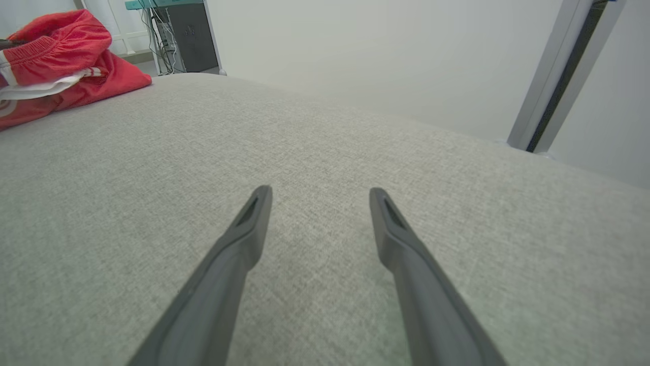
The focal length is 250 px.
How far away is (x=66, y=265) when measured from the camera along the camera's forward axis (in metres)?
0.11

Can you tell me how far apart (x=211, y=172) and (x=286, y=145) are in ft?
0.19

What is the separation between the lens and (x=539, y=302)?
9.0cm

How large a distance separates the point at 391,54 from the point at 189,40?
5.830 feet

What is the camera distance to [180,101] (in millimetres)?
299

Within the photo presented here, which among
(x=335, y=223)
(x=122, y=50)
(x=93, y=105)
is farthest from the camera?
(x=122, y=50)

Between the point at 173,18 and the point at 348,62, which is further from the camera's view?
the point at 173,18

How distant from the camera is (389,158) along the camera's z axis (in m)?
0.18

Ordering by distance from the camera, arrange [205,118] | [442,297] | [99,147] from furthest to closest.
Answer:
[205,118], [99,147], [442,297]

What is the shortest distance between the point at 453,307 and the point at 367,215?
0.232ft

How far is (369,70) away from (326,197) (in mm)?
506

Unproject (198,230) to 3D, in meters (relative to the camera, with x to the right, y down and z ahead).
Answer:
(-0.062, 0.025, 0.123)

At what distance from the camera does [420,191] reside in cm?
14.6

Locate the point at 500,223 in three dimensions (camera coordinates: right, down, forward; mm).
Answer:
(91, 23, 125)

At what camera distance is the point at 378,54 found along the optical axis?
0.53 m

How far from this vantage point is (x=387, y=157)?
179mm

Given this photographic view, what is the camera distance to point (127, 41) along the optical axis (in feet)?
7.40

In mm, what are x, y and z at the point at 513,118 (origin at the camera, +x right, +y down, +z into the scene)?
(335, -108, 426)

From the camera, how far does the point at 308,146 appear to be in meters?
0.19

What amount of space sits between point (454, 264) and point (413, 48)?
49.3 centimetres

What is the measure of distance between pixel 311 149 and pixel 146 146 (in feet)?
0.44

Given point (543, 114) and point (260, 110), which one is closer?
point (260, 110)

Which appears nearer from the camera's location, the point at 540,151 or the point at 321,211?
the point at 321,211
